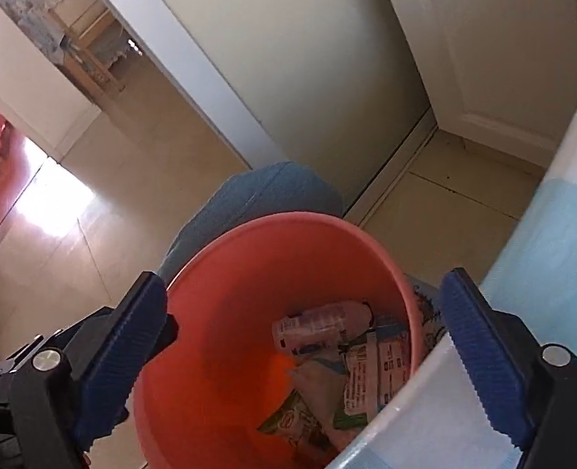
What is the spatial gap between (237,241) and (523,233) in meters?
0.222

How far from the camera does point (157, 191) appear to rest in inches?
55.69

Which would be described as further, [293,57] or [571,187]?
[293,57]

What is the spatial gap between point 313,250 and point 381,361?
12.6 centimetres

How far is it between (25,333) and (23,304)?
0.610 feet

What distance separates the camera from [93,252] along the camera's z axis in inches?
57.09

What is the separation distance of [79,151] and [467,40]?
86.23 inches

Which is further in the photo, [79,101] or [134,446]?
[79,101]

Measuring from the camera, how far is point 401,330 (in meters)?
0.359

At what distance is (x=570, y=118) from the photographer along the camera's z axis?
1.495 ft

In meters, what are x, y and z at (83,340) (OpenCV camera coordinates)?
(-0.047, 0.026, 0.083)

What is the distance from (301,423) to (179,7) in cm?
50.6

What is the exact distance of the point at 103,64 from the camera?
2176 mm

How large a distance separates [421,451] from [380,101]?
732 millimetres

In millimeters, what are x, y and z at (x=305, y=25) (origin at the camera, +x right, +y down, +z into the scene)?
(25, -325, 567)

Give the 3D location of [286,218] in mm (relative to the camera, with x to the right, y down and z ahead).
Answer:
(-1, -11, 287)

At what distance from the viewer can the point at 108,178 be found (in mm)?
1686

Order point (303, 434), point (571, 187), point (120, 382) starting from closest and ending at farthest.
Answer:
point (120, 382), point (571, 187), point (303, 434)

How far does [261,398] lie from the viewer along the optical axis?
39.9cm

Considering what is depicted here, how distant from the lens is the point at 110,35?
2.095 metres

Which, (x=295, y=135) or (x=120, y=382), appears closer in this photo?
(x=120, y=382)

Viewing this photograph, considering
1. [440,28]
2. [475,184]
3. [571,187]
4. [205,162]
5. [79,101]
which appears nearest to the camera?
[571,187]

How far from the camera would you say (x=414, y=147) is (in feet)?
2.817
